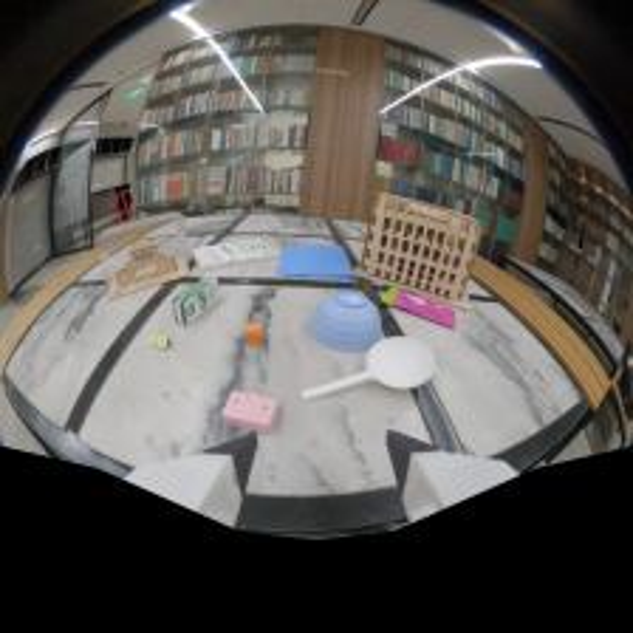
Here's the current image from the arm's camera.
Edge to edge, how wide is the blue bowl? In m, please.
Answer: 0.13
What's the distance to the white ladle from the camera position? In m, please.
Answer: 0.39
If you measured straight from the blue sheet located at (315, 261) to the marble table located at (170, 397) with a ruler, what would you get? In m, please.
Answer: 0.63
The marble table and the small orange cube: which is further from the camera?
Answer: small orange cube
camera to the blue sheet distance pls
In m, please.
Answer: 0.81
For the green-and-white carton and the wooden rack, whose distance to the camera is larger?
Answer: wooden rack
